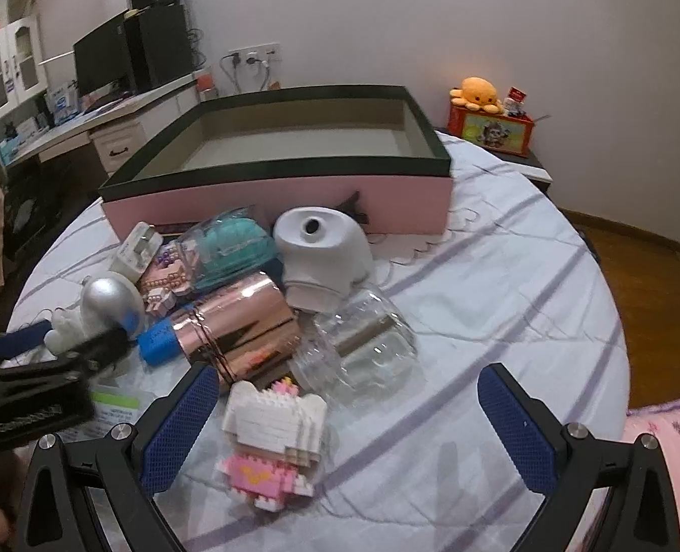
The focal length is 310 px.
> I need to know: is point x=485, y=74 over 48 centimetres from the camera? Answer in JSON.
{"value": true}
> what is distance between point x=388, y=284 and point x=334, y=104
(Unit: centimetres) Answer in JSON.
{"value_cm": 28.8}
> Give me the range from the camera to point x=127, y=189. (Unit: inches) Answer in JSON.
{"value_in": 7.8}
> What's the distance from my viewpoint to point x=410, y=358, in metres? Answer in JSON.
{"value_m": 0.149}
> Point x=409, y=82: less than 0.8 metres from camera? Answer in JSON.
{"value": false}
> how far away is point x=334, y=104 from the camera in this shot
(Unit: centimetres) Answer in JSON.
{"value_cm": 35.9}
